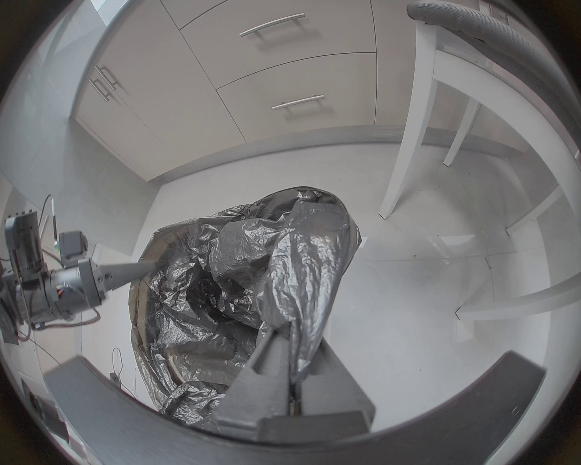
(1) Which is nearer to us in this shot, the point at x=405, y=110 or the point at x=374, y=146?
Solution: point at x=405, y=110
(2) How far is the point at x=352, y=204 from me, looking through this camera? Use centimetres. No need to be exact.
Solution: 44
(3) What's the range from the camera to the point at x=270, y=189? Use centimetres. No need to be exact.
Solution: 55
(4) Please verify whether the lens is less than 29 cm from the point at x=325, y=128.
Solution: no
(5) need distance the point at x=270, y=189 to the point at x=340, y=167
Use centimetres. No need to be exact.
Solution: 26
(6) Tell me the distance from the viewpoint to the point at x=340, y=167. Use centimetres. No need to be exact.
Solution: 50
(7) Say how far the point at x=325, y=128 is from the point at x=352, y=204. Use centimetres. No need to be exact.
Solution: 27
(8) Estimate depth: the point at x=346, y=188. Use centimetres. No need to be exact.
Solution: 46
